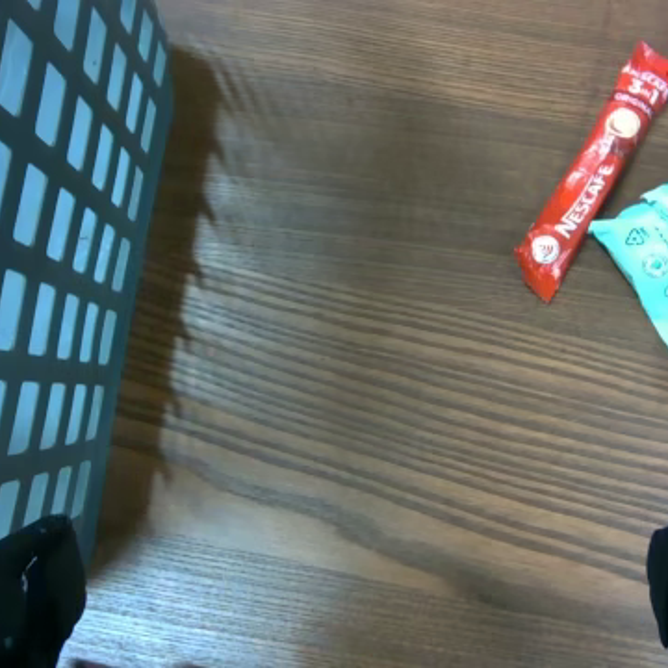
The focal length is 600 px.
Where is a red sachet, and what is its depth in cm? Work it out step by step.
Pixel: (652, 80)
Opposite edges: (527, 283), (663, 58)
Span in the image = √((663 - 527)² + (283 - 58)²) = 263 px
Real span ≈ 15.0 cm
Distance = focal length × real span / span in the image = 600 × 15.0 / 263 = 34.2 cm
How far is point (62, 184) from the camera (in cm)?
22.2
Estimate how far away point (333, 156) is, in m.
0.350
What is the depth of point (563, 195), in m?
0.329
